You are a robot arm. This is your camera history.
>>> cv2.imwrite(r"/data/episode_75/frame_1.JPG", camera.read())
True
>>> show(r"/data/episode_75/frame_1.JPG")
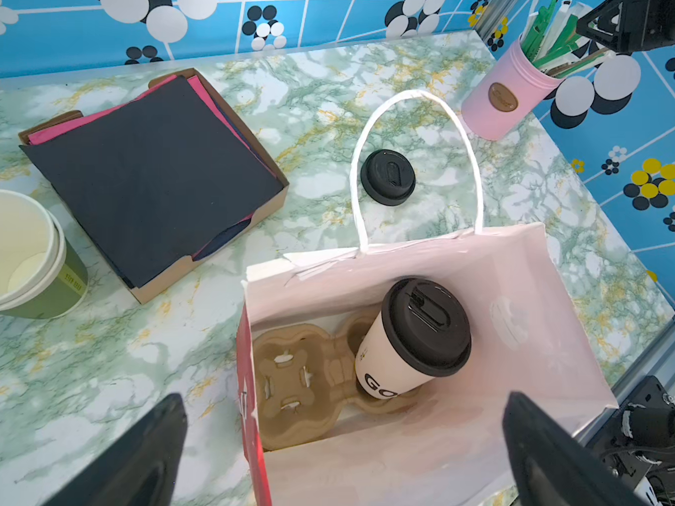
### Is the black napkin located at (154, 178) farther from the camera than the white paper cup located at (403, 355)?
Yes.

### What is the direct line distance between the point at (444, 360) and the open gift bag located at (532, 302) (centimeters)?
Around 8.7 cm, point to point.

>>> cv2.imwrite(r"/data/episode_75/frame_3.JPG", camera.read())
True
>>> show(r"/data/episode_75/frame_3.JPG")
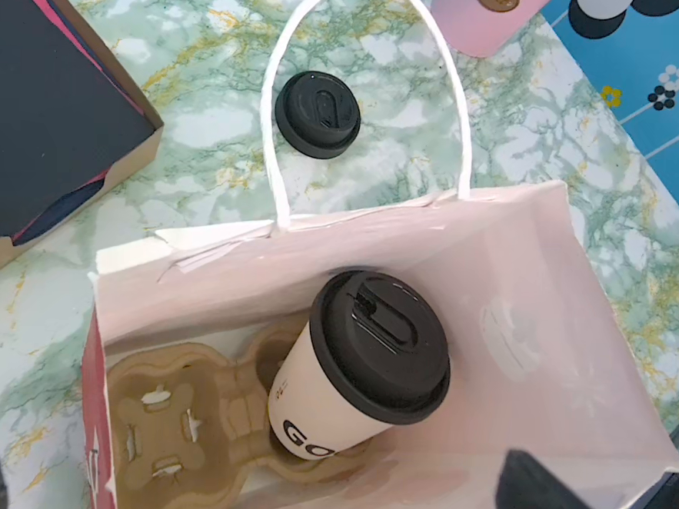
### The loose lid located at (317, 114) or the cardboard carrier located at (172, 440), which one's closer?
Going with the cardboard carrier.

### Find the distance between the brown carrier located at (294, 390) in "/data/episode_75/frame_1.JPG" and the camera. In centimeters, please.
Roughly 34.8 cm.

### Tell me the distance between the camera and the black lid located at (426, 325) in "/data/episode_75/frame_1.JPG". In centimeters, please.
Depth: 27.1 cm.

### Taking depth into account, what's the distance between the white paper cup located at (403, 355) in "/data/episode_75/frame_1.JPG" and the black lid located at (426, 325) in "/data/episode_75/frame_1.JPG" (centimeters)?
They're about 2.8 cm apart.

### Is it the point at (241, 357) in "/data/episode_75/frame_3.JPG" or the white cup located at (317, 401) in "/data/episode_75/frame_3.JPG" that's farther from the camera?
The point at (241, 357) in "/data/episode_75/frame_3.JPG", it's more distant.

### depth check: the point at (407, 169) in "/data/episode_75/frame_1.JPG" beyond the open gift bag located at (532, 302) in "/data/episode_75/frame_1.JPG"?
Yes.

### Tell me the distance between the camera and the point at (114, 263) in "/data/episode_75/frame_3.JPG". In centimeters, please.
Roughly 18.4 cm.

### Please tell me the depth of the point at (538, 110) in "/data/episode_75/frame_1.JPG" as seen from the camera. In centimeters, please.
Its depth is about 71.3 cm.

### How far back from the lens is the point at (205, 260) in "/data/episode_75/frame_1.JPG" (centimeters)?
That's 35.2 cm.

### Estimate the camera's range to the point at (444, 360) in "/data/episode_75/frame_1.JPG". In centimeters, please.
Estimated at 26.5 cm.

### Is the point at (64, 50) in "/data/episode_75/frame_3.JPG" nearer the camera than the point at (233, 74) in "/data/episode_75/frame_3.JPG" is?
Yes.

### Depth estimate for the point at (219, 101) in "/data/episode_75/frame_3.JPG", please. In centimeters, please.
Maybe 43.5 cm.

